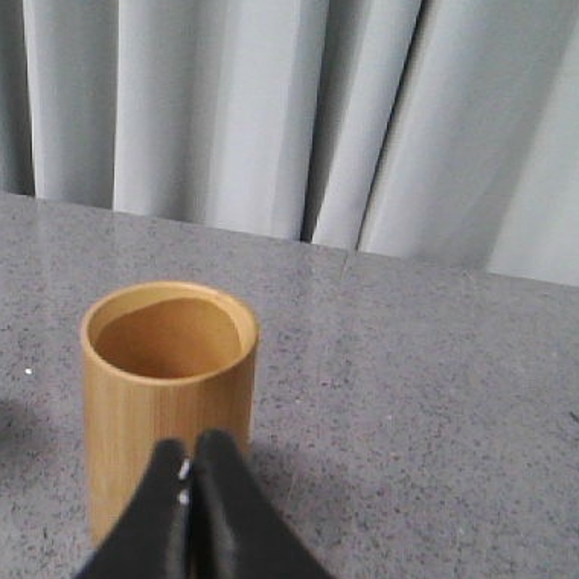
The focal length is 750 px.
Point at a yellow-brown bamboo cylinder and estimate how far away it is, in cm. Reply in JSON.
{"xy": [168, 346], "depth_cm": 38.0}
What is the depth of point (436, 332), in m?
0.574
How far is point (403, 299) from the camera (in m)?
0.613
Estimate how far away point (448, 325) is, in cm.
58.5
